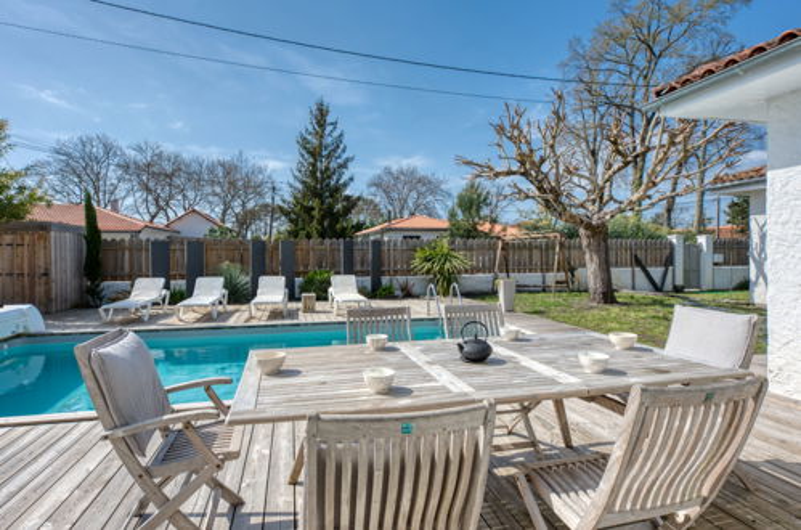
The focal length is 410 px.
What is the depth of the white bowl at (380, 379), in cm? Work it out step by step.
Endpoints: (362, 376), (395, 376)
Physical size ≈ 13.8 cm
Size in the image = 395 − 362 = 33 px
Depth = focal length × physical size ÷ size in the image = 410 × 13.8 ÷ 33 = 171.5 cm
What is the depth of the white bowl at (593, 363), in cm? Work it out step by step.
Endpoints: (578, 359), (609, 359)
Physical size ≈ 15.7 cm
Size in the image = 609 − 578 = 31 px
Depth = focal length × physical size ÷ size in the image = 410 × 15.7 ÷ 31 = 207.6 cm
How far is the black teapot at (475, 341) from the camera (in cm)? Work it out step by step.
Endpoints: (474, 320), (474, 363)
Physical size ≈ 22.9 cm
Size in the image = 363 − 320 = 43 px
Depth = focal length × physical size ÷ size in the image = 410 × 22.9 ÷ 43 = 218.3 cm
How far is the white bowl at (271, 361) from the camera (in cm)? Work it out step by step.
Endpoints: (255, 359), (286, 359)
Physical size ≈ 15.0 cm
Size in the image = 286 − 255 = 31 px
Depth = focal length × physical size ÷ size in the image = 410 × 15.0 ÷ 31 = 198.4 cm
